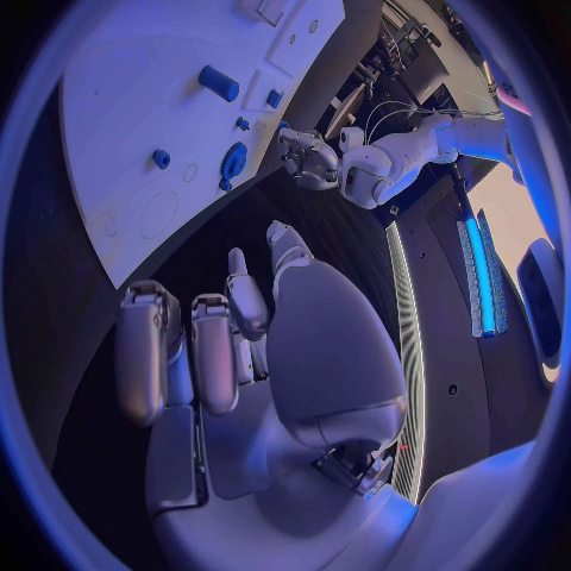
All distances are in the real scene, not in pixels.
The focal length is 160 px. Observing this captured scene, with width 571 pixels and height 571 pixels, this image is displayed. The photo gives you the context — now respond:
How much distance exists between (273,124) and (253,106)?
0.405ft

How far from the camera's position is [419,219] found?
187.9 centimetres

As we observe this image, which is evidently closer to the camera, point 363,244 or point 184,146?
point 184,146

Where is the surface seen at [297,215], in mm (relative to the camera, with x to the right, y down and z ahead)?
(120, -391, 1084)

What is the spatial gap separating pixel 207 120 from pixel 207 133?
0.69 inches

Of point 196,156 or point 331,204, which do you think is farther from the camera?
point 331,204

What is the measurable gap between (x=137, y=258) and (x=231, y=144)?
8.03 inches

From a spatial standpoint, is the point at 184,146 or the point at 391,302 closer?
the point at 184,146

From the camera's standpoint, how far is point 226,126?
0.180m

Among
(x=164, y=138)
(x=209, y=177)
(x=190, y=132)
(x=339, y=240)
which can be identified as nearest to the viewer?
(x=164, y=138)

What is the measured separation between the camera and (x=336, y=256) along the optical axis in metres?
1.177

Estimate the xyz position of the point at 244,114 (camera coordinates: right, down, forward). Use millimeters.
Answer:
(-56, -212, 192)

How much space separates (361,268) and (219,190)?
1.358 meters

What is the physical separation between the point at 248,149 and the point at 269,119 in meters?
0.068

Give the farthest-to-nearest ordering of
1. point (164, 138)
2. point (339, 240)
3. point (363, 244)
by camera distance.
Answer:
point (363, 244), point (339, 240), point (164, 138)

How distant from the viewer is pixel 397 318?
144.1 cm

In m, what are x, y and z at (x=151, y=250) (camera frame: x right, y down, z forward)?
(-0.194, -0.042, 0.193)

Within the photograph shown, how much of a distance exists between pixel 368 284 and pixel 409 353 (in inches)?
25.88

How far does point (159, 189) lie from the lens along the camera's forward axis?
0.146 meters

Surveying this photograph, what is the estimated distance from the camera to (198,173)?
0.196 metres

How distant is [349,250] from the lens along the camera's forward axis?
4.401 feet

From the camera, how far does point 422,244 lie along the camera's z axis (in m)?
1.606

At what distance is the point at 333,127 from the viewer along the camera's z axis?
4.124 ft
